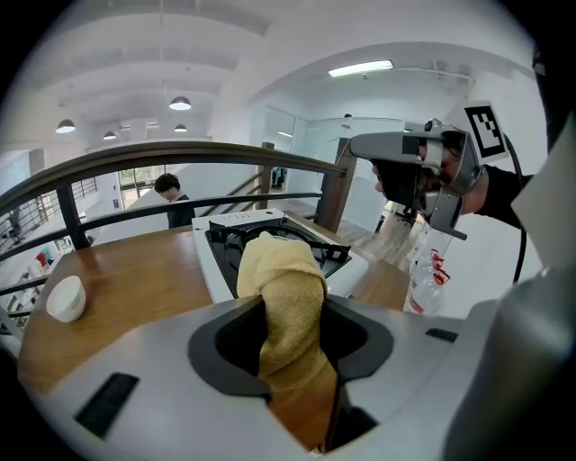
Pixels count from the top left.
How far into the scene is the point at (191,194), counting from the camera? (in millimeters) 1652 millimeters
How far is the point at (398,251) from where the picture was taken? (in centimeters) 206.5 centimeters
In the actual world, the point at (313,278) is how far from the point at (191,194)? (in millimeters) 2149 millimeters
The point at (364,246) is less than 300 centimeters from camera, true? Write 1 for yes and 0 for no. 1
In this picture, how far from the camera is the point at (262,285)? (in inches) 3.9 inches
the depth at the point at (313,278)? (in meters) 0.095 meters
